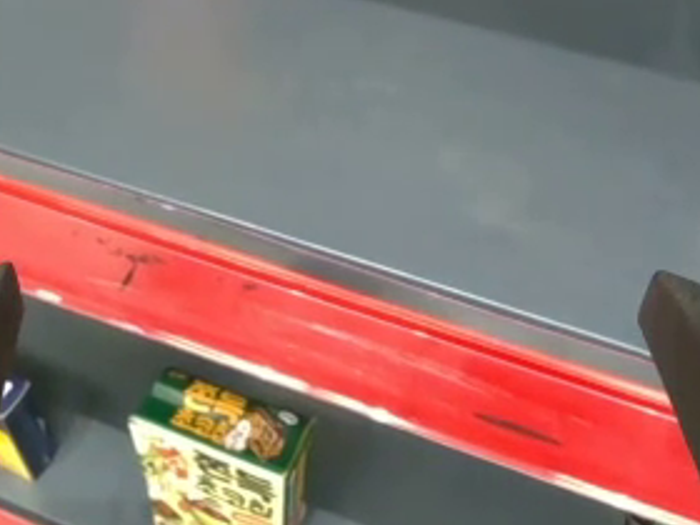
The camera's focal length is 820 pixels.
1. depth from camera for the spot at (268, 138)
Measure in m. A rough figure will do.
It's 0.32 m away.
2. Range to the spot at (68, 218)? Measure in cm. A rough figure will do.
The spot at (68, 218) sits about 29 cm away.
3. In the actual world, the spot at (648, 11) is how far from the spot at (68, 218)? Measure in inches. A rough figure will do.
Looks like 11 in.
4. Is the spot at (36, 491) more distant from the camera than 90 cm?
no
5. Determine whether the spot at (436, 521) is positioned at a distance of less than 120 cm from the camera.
yes
